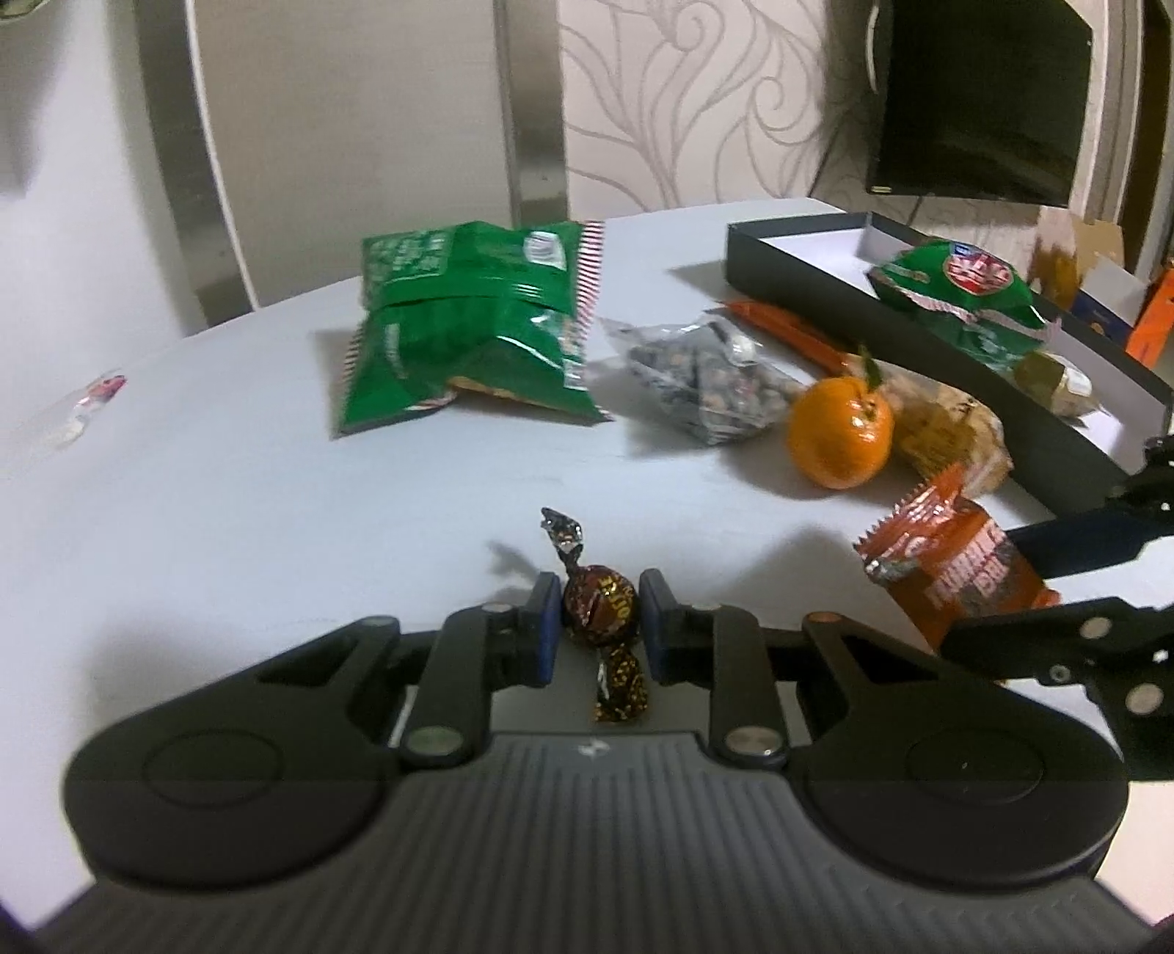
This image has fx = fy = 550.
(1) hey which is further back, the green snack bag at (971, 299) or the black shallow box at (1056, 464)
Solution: the green snack bag
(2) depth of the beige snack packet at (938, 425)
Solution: 18.1 cm
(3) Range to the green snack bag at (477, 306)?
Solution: 21.8 cm
